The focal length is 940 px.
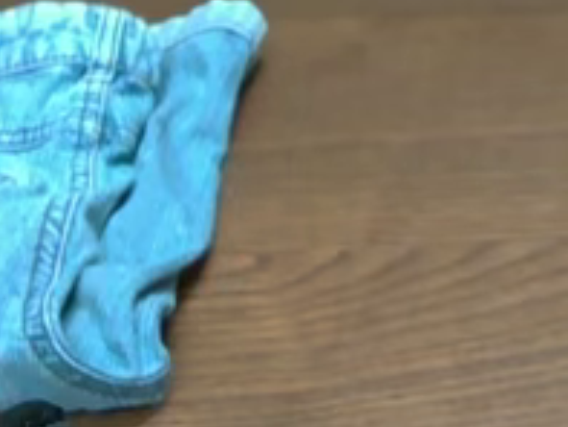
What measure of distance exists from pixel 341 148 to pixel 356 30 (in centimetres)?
14.7

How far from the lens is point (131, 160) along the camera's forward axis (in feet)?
1.50

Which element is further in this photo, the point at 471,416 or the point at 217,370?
the point at 217,370

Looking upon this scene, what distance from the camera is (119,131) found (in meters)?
0.46

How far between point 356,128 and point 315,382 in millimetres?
180

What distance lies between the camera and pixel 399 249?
403 millimetres

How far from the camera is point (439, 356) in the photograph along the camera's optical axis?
1.137ft

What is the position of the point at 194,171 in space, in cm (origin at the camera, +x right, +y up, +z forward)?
(-3.8, 2.0, 45.5)

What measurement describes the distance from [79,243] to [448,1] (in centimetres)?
32.4

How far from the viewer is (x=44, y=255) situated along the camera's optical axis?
364 mm

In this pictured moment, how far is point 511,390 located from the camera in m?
0.33

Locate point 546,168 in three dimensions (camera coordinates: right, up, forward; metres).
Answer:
(0.124, 0.021, 0.435)

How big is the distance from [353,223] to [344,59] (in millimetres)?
170

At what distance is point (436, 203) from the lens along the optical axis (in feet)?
1.40

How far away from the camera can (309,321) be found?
14.81 inches

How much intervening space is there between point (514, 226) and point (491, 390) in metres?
0.10

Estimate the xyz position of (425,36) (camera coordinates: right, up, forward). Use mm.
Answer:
(87, 110, 578)

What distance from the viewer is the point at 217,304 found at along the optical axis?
0.39 metres

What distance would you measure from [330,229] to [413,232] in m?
0.04
